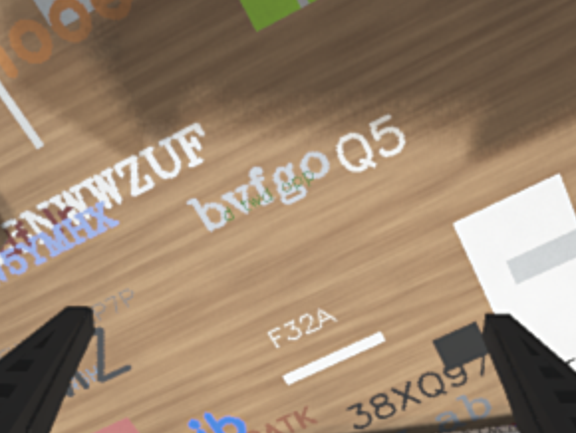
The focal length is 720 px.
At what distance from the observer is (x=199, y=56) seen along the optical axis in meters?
0.168

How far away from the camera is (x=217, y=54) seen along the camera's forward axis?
16.8 centimetres

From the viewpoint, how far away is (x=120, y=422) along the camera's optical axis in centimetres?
20.6

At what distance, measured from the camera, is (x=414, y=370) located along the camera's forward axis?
0.658 ft

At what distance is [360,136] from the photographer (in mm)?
175

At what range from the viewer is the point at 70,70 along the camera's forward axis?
169 mm

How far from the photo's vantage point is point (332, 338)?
196 mm

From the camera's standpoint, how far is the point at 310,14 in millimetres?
164

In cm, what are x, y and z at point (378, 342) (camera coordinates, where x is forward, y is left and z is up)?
(19.7, -2.5, -3.5)

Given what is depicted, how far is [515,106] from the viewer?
173 millimetres
